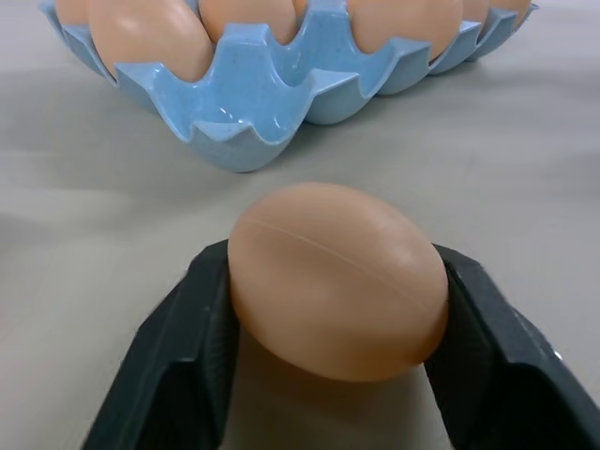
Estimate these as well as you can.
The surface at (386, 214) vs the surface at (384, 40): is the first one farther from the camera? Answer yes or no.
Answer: No
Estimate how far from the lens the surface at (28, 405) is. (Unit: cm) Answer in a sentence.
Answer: The distance from the camera to the surface at (28, 405) is 8.1 centimeters.
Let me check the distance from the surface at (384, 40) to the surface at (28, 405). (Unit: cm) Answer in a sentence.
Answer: From the surface at (384, 40) to the surface at (28, 405) it is 17.9 centimeters.
